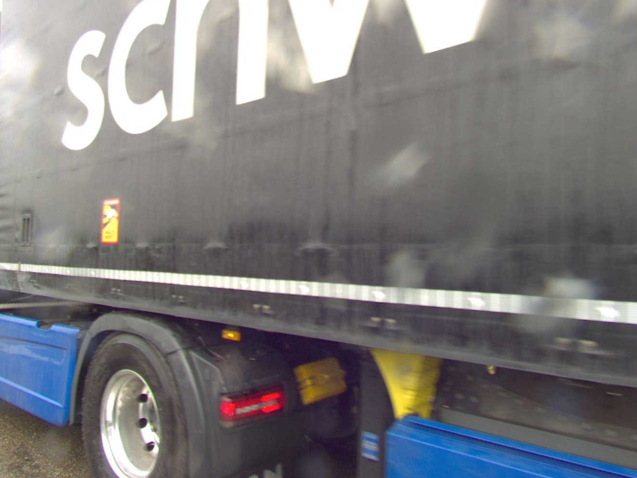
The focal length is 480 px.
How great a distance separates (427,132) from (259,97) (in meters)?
0.81

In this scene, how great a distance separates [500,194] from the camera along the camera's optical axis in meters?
1.41

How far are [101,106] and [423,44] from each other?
6.39 feet

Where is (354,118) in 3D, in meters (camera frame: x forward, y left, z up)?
(1.69, -0.12, 0.41)

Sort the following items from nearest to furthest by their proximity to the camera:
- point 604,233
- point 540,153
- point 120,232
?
1. point 604,233
2. point 540,153
3. point 120,232

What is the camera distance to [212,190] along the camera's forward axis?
221 centimetres

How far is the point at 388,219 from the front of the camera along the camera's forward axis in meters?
1.66

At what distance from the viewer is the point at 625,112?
4.13 ft

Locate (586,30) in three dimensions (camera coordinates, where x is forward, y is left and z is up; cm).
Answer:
(133, -70, 53)

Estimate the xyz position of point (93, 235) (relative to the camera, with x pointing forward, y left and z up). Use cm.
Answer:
(282, 137, 2)

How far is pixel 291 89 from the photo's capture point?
1914mm

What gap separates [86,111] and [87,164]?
34 cm

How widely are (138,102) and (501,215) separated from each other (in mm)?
1983

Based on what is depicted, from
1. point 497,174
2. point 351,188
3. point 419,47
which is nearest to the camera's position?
point 497,174

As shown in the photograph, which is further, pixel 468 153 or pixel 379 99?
pixel 379 99

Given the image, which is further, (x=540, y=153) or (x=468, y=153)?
(x=468, y=153)

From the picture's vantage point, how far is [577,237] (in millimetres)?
1310

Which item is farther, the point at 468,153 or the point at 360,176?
the point at 360,176

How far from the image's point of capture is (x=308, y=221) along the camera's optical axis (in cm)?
184

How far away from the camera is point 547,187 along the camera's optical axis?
4.47ft

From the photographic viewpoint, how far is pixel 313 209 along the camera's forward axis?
6.11ft

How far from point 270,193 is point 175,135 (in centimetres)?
77

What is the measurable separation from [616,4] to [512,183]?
489mm
